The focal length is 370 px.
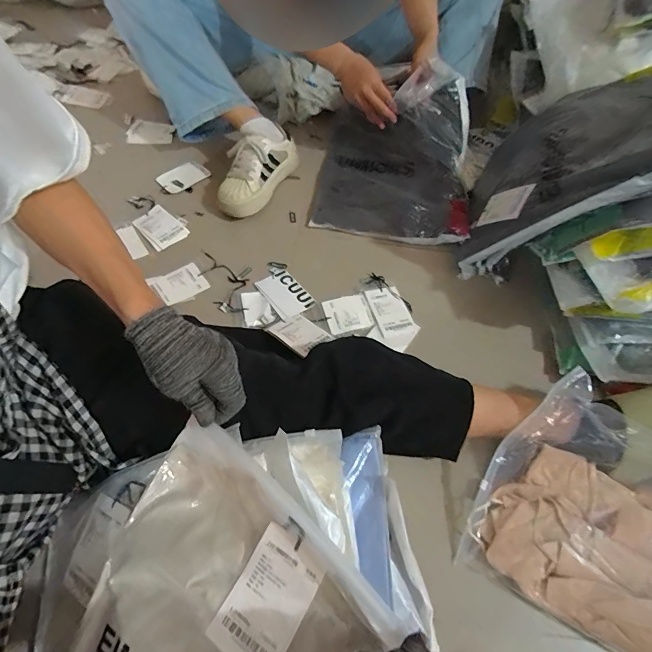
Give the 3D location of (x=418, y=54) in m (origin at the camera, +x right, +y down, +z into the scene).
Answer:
(0.211, -0.616, 0.834)

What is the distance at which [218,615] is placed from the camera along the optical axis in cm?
31.7

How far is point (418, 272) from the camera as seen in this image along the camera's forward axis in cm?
72.8

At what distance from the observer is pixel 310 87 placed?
3.065ft

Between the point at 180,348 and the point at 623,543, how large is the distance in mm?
580

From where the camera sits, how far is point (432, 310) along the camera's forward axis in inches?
26.77

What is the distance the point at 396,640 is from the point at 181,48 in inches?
39.40

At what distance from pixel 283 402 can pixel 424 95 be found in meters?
0.71

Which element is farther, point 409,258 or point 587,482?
point 409,258

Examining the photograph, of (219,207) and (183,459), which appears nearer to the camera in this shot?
(183,459)

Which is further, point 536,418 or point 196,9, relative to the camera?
point 196,9

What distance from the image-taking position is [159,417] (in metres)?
0.47

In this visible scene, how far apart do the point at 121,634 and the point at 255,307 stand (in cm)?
44.6

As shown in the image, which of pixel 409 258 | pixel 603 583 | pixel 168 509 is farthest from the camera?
pixel 409 258

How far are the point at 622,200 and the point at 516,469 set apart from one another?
15.32 inches

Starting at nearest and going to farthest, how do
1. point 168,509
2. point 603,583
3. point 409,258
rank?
point 168,509
point 603,583
point 409,258

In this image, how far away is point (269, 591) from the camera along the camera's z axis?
0.33m

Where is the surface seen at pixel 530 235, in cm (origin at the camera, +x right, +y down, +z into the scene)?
(33.5, -14.8, 60.2)

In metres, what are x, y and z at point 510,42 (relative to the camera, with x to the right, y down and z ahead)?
(0.516, -0.793, 1.030)

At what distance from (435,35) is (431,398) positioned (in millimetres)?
796

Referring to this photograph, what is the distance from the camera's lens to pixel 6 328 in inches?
11.85

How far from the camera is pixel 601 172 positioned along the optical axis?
508mm

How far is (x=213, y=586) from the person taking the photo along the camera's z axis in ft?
1.08
